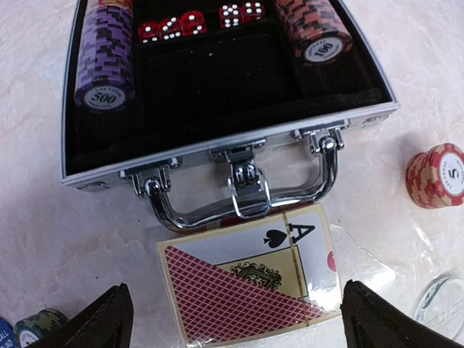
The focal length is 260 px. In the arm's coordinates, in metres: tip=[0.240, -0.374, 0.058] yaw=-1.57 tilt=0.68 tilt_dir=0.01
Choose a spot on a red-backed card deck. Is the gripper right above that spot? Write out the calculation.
Red-backed card deck: at (257, 279)
Where the gripper would land: (236, 286)
Gap right in the image: about 0.011 m
Gap up in the image: about 0.004 m
Image right, in the arm's axes = (cos(yaw), sin(yaw)) = (cos(-1.57), sin(-1.57)) = (0.001, -1.000)
Image up, in the arm's axes = (-sin(yaw), cos(yaw)) = (1.000, 0.001)
Move = gap right * image right + gap up * image up = 0.011 * (0.001, -1.000) + 0.004 * (1.000, 0.001) = (0.004, -0.011) m
New position = tip + move = (0.240, -0.374) + (0.004, -0.011) = (0.244, -0.385) m
Length of the move = sqrt(0.004^2 + (-0.011)^2) = 0.012 m
Lined up (within 0.02 m)? 0.012 < 0.02, so yes
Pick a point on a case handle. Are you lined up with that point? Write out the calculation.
Case handle: at (255, 204)
Where the gripper would land: (236, 286)
Gap right in the image: about 0.011 m
Gap up in the image: about 0.043 m
Image right, in the arm's axes = (cos(yaw), sin(yaw)) = (cos(-1.57), sin(-1.57)) = (0.001, -1.000)
Image up, in the arm's axes = (-sin(yaw), cos(yaw)) = (1.000, 0.001)
Move = gap right * image right + gap up * image up = 0.011 * (0.001, -1.000) + 0.043 * (1.000, 0.001) = (0.043, -0.011) m
New position = tip + move = (0.240, -0.374) + (0.043, -0.011) = (0.283, -0.385) m
Length of the move = sqrt(0.043^2 + (-0.011)^2) = 0.044 m
Lined up (within 0.02 m)? 0.044 >= 0.02, so no
